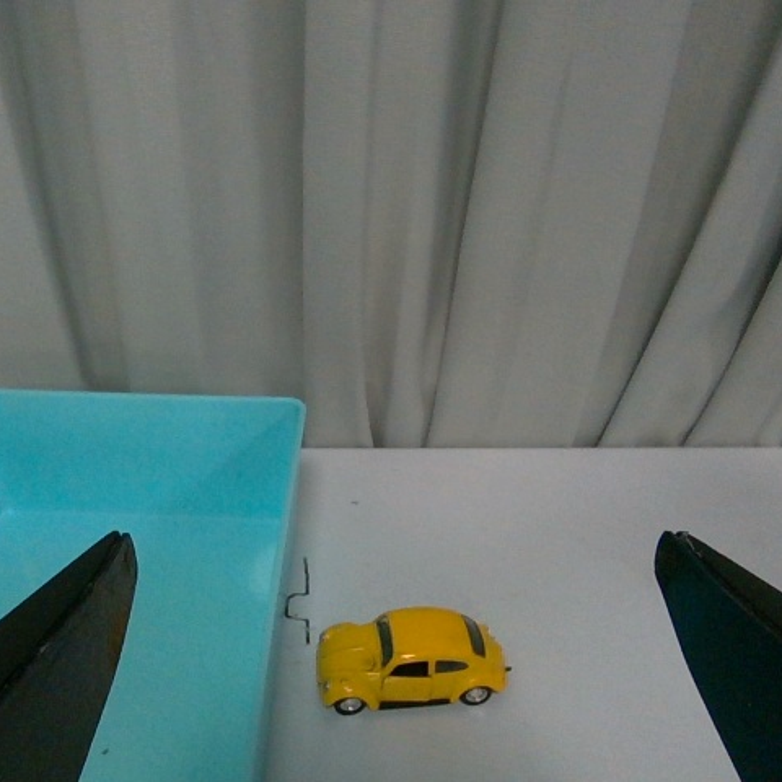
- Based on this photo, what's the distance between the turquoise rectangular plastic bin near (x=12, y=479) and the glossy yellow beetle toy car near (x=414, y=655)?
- 318 mm
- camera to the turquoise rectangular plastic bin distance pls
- 476 mm
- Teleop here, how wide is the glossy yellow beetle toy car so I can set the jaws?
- 50 mm
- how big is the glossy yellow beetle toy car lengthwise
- 103 mm
